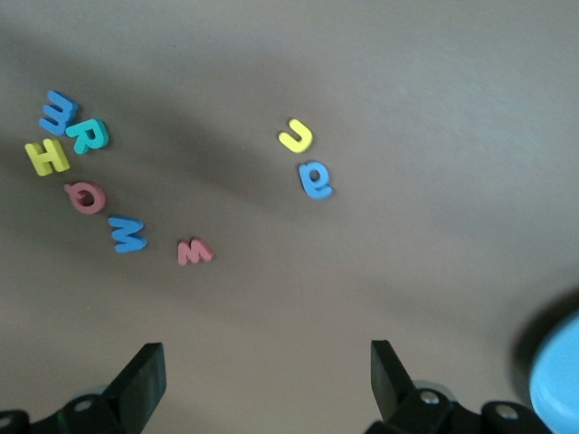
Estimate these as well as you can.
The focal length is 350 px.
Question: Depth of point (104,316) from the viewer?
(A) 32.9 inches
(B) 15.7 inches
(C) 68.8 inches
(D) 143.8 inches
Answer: B

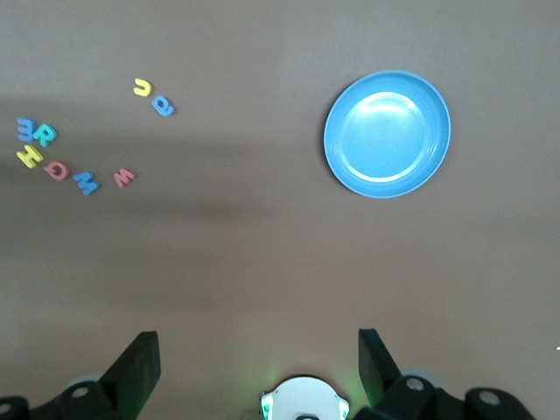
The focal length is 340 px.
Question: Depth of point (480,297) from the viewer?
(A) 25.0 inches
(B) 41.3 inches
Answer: A

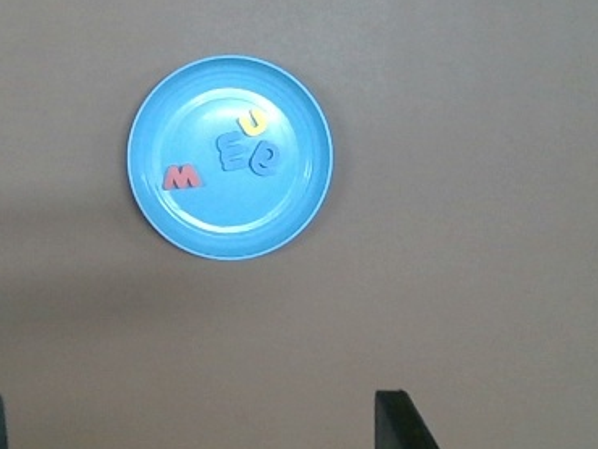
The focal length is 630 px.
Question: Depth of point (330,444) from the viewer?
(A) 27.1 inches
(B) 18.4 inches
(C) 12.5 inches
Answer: A

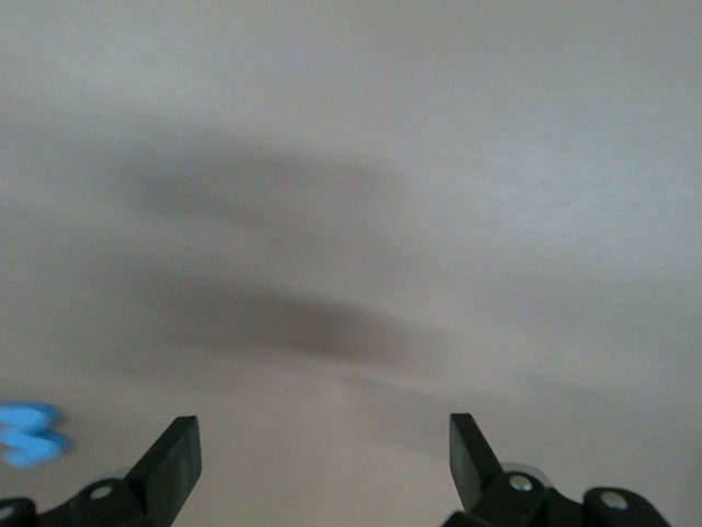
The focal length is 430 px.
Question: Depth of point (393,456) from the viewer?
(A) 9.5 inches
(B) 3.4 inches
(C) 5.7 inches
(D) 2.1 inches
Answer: A

